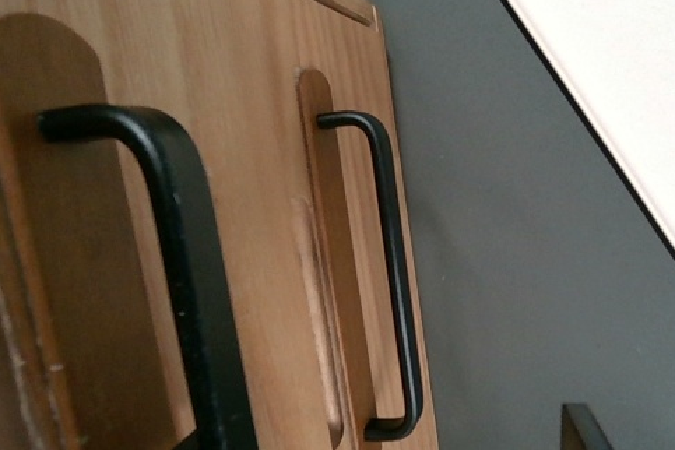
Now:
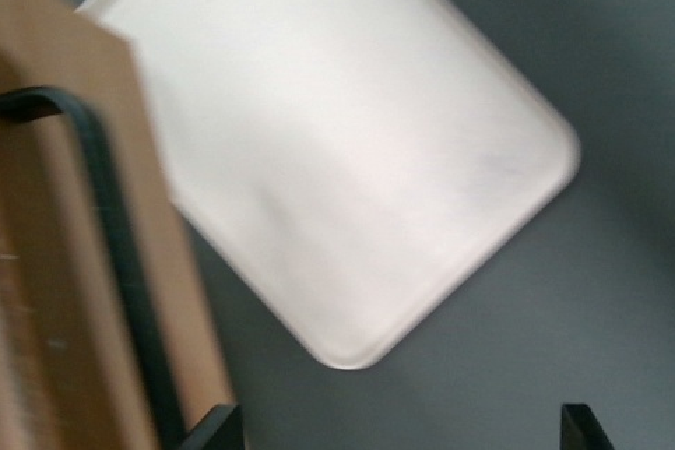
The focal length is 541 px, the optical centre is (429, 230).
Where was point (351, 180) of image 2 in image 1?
out of view
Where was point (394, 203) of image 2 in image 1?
out of view
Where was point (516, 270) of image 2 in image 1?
out of view
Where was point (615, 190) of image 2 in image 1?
out of view
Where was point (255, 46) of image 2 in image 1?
out of view
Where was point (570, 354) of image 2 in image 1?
out of view
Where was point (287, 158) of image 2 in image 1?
out of view
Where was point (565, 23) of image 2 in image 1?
out of view
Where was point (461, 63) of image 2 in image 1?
out of view
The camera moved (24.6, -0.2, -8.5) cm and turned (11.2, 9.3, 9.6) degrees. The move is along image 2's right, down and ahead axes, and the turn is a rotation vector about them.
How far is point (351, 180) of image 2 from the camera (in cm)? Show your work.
Match in image 1: out of view, so can't triangulate
Depth by eye ~ 45.0 cm
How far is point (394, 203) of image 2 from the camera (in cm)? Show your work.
Match in image 1: out of view, so can't triangulate
Depth by eye ~ 44.8 cm
